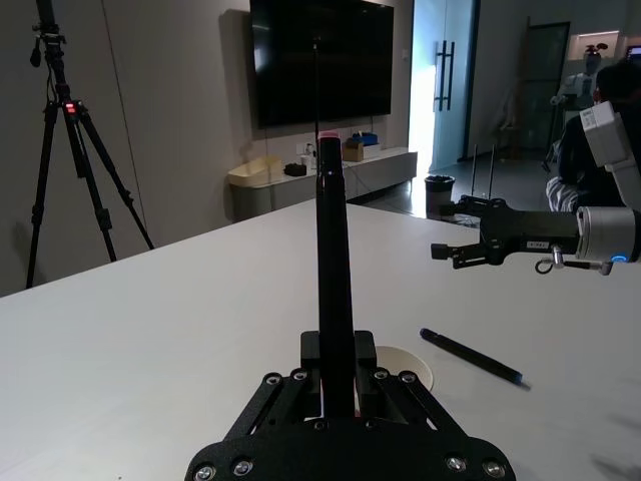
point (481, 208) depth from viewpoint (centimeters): 44.4
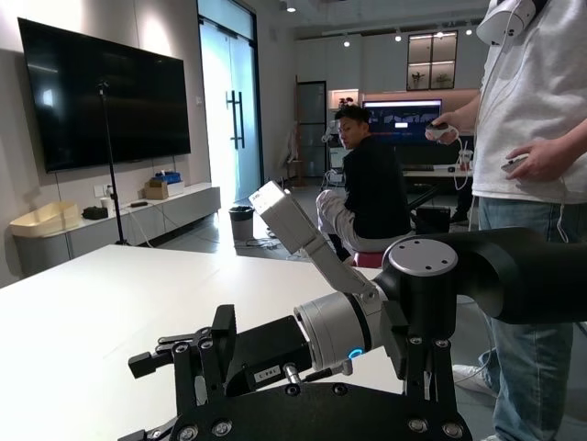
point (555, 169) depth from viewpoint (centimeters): 75.4
